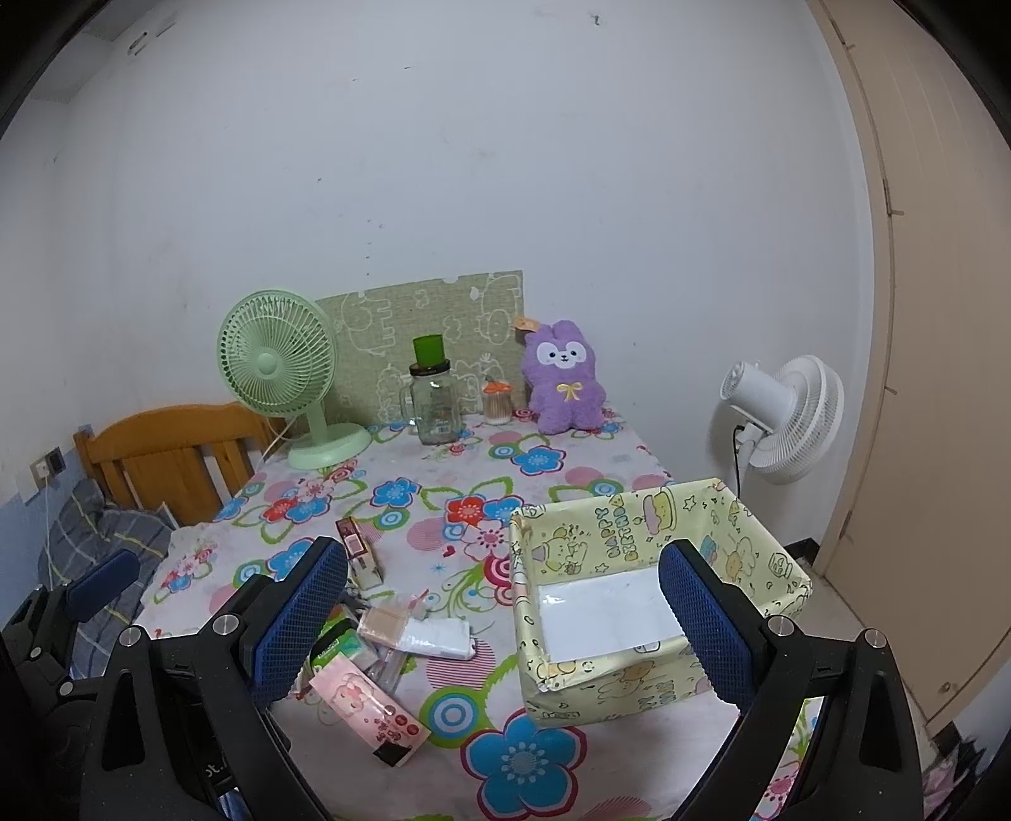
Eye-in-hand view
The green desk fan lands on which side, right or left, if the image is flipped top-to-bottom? left
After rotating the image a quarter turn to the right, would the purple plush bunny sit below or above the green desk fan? below
